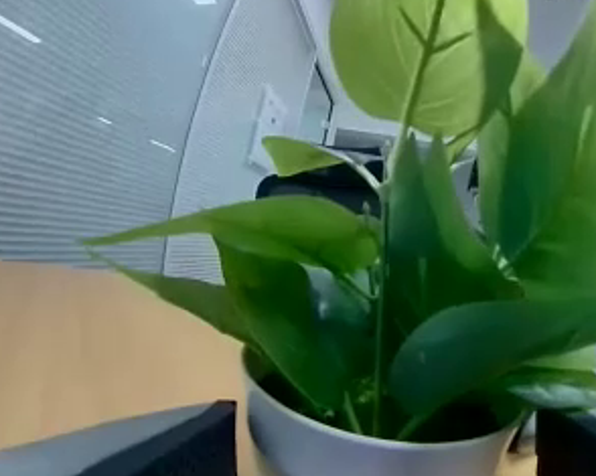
In terms of distance from the camera, does the point at (558, 23) exceed the point at (151, 88)? Answer yes or no. -> yes
what is distance of the point at (169, 67) to the camera
Give it in m. Tell me briefly. -> Looks like 1.08 metres.
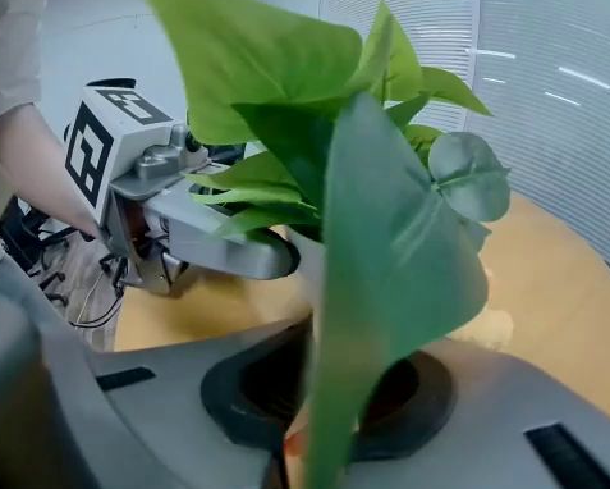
In terms of distance from the camera, does the point at (499, 145) exceed the point at (430, 110)? Answer yes or no. -> no
what is distance of the point at (475, 126) to the camera
Give it in m. Tell me briefly. -> Looks like 0.54 metres.
